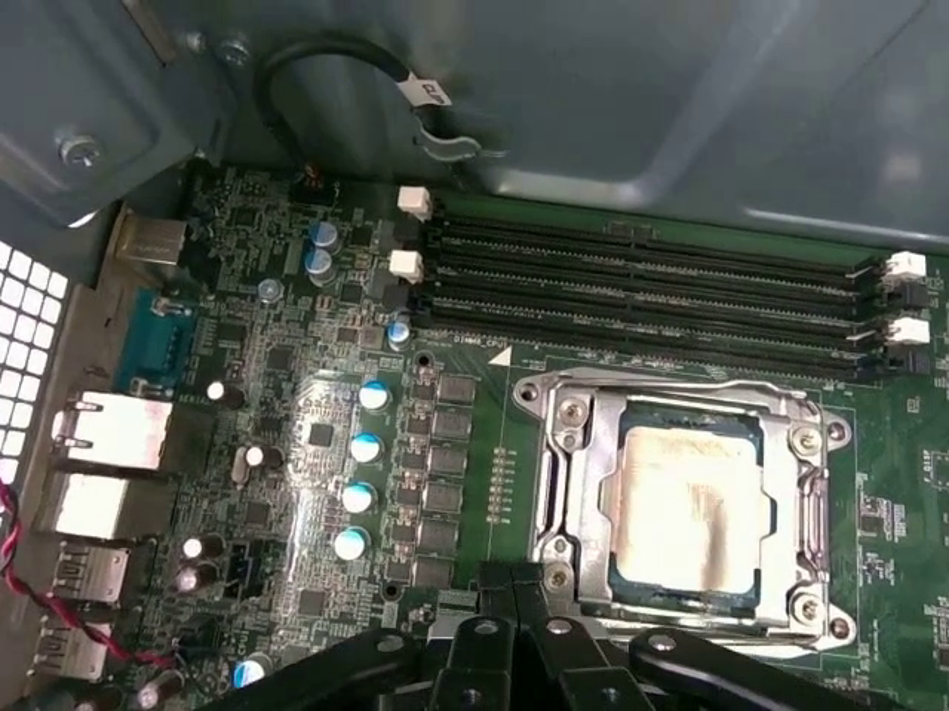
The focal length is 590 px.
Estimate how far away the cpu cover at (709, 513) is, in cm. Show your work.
Actual span ≈ 8.3 cm
Edges: (534, 513), (826, 513)
Span in pixels = 826 − 534 = 292 px
Depth = focal length × actual span / span in pixels = 590 × 8.3 / 292 = 16.8 cm
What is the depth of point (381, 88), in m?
0.148
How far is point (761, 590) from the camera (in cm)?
16.0
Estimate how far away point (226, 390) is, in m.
0.162
